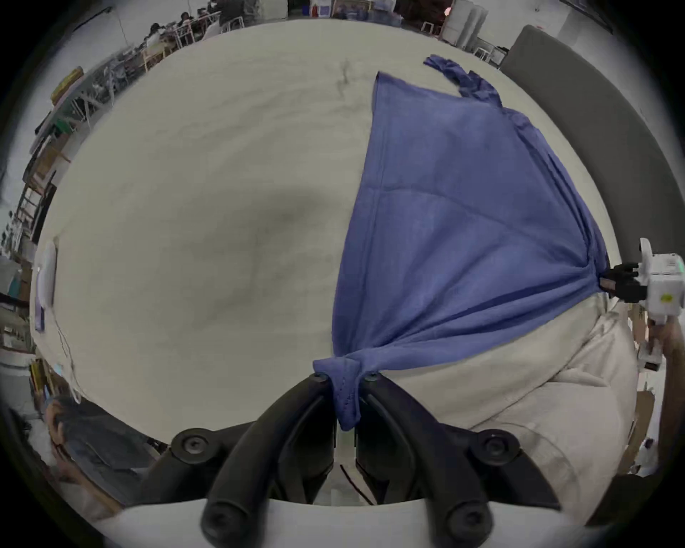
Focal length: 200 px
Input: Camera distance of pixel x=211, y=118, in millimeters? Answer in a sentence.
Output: The depth of pixel x=211, y=118 is 166 millimeters.
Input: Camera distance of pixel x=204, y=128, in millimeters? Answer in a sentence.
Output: The depth of pixel x=204, y=128 is 164 millimeters.
